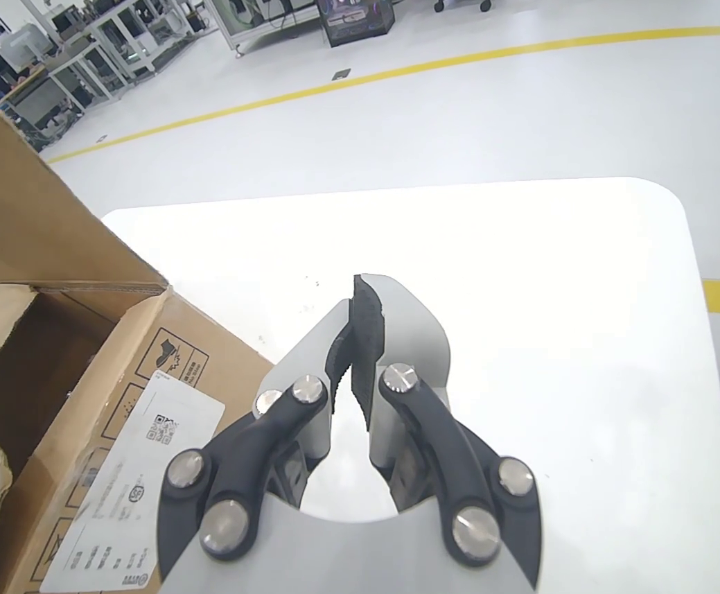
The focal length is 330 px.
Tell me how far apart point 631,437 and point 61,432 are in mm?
363

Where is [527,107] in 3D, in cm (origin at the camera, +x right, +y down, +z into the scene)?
(71.3, -81.8, 140.5)

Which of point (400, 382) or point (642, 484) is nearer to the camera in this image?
point (400, 382)

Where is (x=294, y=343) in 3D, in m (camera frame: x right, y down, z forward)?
(-0.074, 0.051, 0.358)

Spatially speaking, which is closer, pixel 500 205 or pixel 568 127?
pixel 500 205

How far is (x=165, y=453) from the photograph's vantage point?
0.21 meters

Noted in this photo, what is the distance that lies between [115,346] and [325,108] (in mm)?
2120

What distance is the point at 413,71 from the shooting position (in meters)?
1.88

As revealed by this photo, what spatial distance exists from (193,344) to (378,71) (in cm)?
229.0

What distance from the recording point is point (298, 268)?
41.8cm

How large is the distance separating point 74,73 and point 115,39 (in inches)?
29.57

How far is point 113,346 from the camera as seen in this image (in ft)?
0.66

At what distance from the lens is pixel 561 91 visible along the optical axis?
54.70 inches

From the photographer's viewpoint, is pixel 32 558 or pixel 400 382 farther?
pixel 32 558

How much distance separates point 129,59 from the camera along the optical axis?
3992 mm

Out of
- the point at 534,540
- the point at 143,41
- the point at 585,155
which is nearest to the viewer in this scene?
the point at 534,540

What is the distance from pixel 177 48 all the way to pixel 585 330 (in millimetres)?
5768

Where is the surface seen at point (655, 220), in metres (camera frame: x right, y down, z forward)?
(0.274, -0.072, 0.295)

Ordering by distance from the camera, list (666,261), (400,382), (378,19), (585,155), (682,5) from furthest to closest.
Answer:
(378,19), (682,5), (585,155), (666,261), (400,382)

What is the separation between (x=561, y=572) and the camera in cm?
19.3

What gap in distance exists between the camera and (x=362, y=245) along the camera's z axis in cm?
40.3

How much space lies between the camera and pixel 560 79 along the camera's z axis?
1.43 m

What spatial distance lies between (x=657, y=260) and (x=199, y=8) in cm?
635.7
